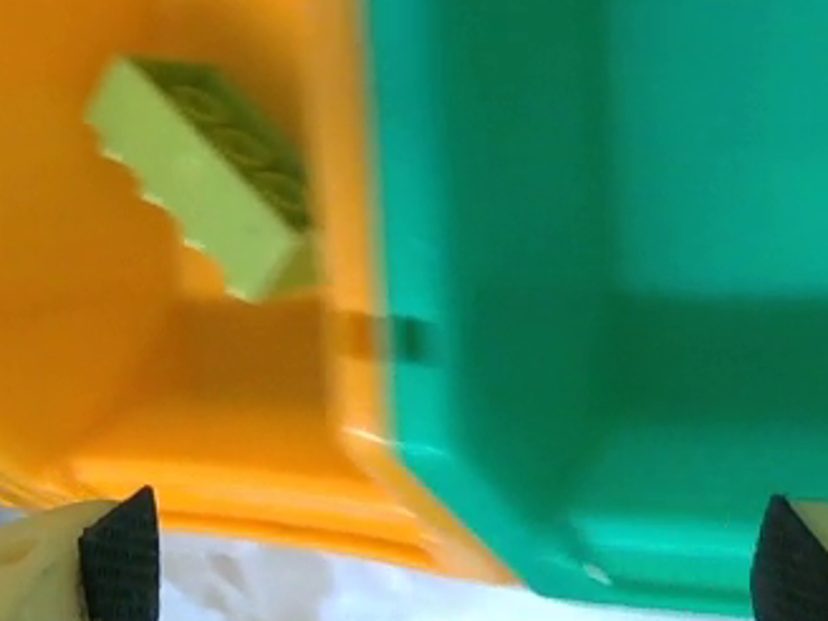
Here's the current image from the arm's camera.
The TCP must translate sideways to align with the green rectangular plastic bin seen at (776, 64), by 6 cm to the right.
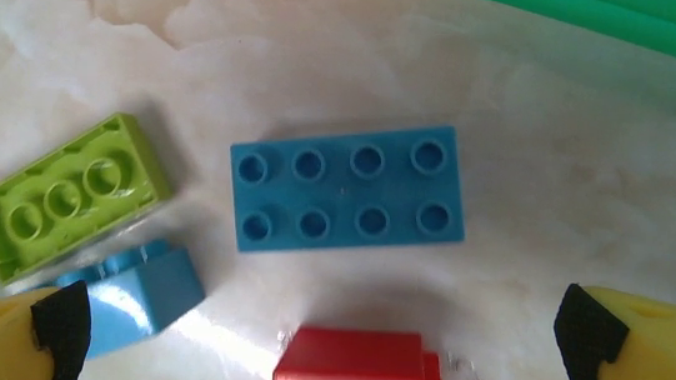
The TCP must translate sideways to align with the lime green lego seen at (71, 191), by 8 cm to the left.
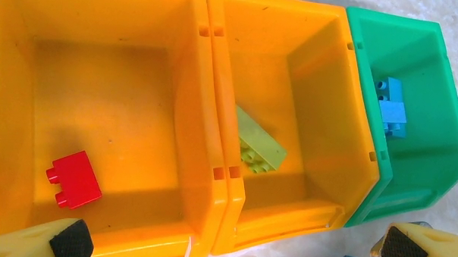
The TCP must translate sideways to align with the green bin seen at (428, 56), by 19 cm to the right.
